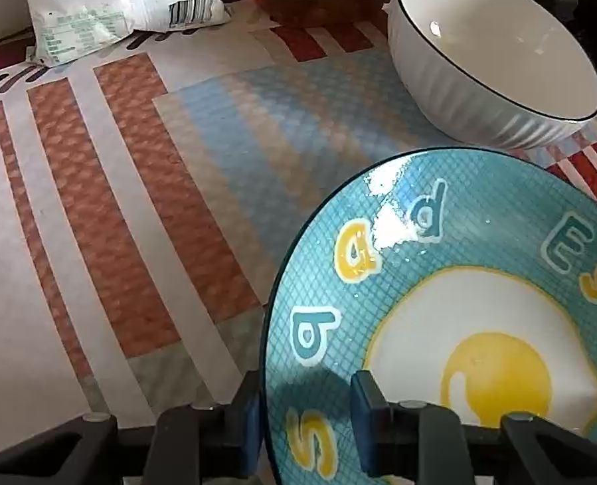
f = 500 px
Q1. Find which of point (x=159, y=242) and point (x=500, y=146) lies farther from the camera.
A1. point (x=500, y=146)

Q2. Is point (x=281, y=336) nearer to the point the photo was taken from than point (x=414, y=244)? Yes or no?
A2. Yes

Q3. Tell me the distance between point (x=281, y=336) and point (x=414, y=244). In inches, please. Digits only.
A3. 3.0

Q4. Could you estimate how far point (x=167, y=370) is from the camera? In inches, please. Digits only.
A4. 6.6

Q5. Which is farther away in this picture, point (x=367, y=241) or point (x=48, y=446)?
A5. point (x=367, y=241)

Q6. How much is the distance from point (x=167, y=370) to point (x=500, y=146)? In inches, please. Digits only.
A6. 7.0

